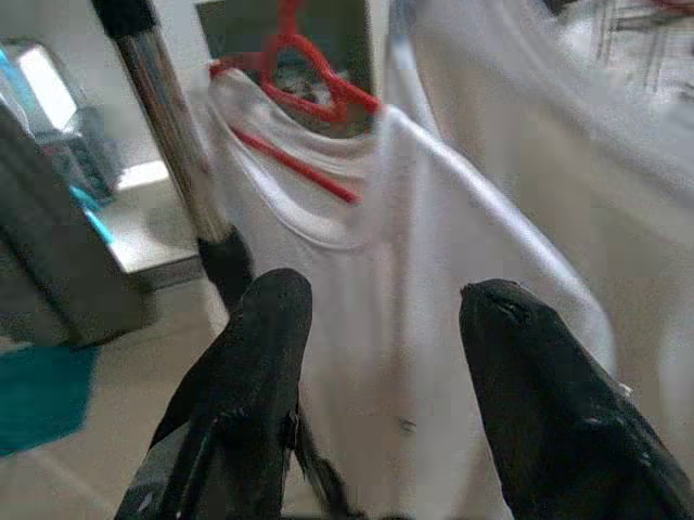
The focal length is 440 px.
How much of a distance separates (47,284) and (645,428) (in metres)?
1.12

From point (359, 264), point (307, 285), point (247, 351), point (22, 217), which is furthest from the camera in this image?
point (22, 217)

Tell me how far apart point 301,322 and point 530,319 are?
0.137 ft

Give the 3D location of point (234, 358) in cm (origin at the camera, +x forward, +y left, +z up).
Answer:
(6.8, 1.8, -1.5)

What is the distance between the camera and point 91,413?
3.227ft

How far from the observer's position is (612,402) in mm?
61

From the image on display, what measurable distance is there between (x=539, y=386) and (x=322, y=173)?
23.2cm

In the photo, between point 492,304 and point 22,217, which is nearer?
point 492,304

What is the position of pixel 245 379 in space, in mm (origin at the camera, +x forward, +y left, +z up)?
(63, 15, -17)

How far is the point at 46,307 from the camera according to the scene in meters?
0.97

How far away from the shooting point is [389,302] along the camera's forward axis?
10.98 inches

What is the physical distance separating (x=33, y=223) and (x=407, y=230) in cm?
91.5

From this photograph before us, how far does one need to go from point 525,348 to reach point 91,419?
1.13m

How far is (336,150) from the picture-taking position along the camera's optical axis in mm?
265

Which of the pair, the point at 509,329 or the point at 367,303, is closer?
the point at 509,329

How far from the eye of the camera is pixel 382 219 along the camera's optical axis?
0.847ft

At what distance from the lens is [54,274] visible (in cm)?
94.4

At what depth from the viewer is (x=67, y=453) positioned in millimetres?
923

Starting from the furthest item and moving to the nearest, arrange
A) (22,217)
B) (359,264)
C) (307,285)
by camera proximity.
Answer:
(22,217) → (359,264) → (307,285)

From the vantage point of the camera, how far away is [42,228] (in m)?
0.89

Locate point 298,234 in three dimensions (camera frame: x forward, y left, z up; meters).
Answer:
(0.293, 0.033, 0.016)

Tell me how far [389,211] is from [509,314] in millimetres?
181
